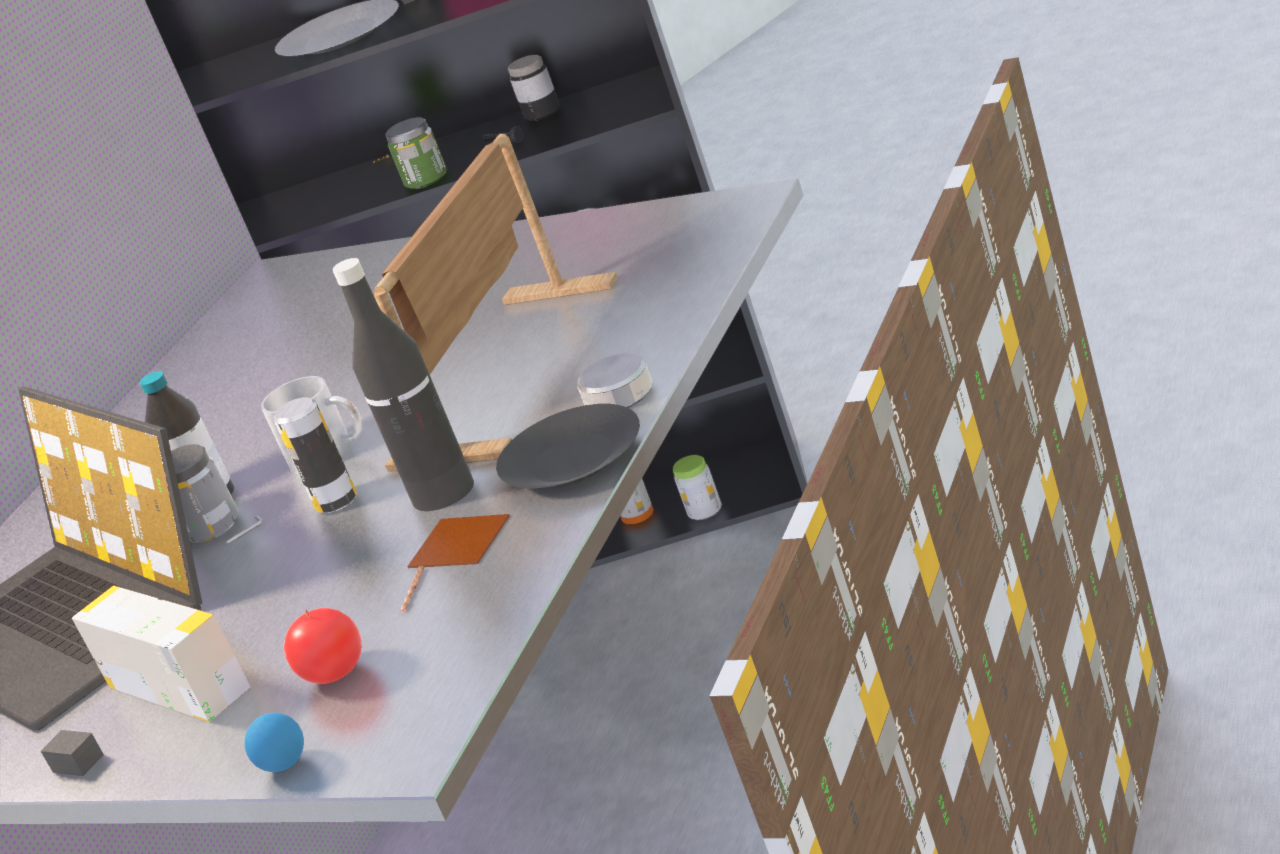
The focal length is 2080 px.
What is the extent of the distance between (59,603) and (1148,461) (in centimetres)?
197.3

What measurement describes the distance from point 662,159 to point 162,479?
66.90 inches

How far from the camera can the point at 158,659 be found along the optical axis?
2.117 m

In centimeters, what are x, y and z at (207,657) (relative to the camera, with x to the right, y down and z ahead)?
(-44.0, 23.5, 211.4)

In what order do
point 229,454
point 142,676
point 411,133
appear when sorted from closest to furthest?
1. point 142,676
2. point 229,454
3. point 411,133

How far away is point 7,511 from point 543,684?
1.171 meters

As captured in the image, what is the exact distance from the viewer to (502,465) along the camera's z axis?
2362 mm

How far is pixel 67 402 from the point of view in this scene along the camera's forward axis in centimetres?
241.7

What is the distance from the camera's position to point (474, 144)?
12.016 ft

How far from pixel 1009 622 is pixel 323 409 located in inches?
33.74

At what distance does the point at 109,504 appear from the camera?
2.414 m

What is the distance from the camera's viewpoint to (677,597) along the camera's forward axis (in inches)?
146.73

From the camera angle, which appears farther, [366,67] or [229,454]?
[366,67]

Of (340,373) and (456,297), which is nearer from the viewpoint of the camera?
(456,297)

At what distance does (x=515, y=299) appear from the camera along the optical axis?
278.6 cm

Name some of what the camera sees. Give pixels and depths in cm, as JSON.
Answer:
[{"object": "jar", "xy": [203, 494], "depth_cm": 244.8}, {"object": "block", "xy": [72, 752], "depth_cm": 210.2}]

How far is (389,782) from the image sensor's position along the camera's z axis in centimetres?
193.5

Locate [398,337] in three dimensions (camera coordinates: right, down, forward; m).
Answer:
(-0.266, -0.098, 2.285)
